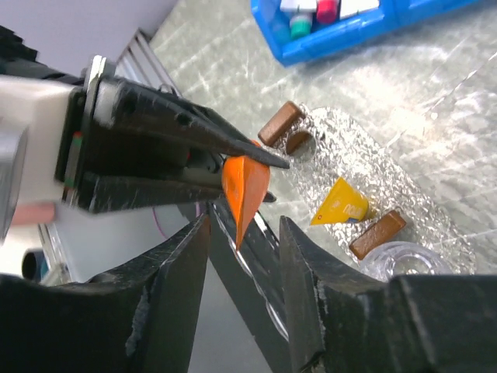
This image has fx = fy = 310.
width of the brown block seen at x=389, y=225? (Unit: millimeters) Answer in JSON.
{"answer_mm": 19}
Work out how far the brown block seen at x=389, y=225 is from the camera's viewpoint. (Unit: millimeters) Answer in JSON.
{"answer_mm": 291}
length the brown block seen at x=389, y=225 please
(Unit: millimeters) Answer in JSON.
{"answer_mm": 59}
Which is nearer in depth, the blue bin seen at x=394, y=15 or the yellow tube seen at x=345, y=205? Answer in JSON.
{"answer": "yellow tube"}
